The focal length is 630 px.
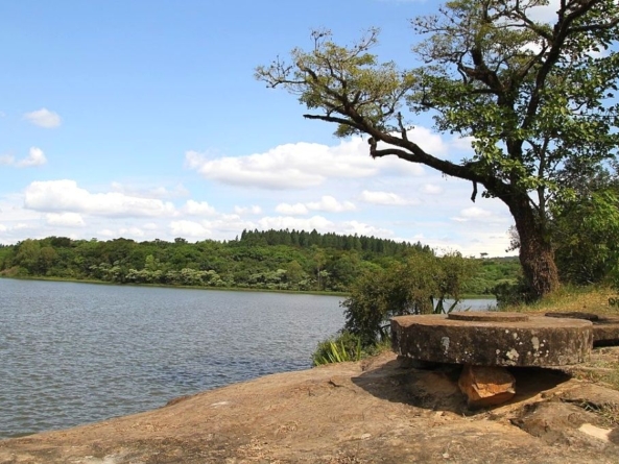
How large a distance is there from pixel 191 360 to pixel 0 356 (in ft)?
25.1

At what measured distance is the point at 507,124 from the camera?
719 inches

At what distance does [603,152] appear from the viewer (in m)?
19.7

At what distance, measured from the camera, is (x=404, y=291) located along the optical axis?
2406 centimetres

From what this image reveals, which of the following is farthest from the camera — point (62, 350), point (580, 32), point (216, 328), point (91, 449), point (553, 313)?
point (216, 328)

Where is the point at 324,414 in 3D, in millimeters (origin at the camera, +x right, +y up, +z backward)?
(209, -2658, -9177)

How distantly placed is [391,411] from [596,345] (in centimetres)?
439

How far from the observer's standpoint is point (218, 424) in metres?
9.01

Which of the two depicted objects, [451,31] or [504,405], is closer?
[504,405]

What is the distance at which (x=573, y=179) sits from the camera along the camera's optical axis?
22727 millimetres

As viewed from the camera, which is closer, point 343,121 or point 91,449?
point 91,449

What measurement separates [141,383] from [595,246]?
14615 mm

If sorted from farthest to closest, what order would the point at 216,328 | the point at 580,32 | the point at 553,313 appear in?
the point at 216,328, the point at 580,32, the point at 553,313

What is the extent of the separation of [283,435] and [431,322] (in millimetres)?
2674

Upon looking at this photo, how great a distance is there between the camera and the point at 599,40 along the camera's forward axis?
19.1 meters

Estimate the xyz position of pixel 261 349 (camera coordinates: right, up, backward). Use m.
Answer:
(-2.41, -5.90, -31.40)

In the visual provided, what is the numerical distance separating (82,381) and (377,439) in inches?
625

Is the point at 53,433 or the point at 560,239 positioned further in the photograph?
the point at 560,239

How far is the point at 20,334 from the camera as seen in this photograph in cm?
3246

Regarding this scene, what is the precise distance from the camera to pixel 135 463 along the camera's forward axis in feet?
23.7

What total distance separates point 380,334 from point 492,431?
54.0 ft

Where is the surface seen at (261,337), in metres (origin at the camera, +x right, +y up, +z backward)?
(-2.86, -6.27, -37.31)

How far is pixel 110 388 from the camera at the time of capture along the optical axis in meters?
19.9
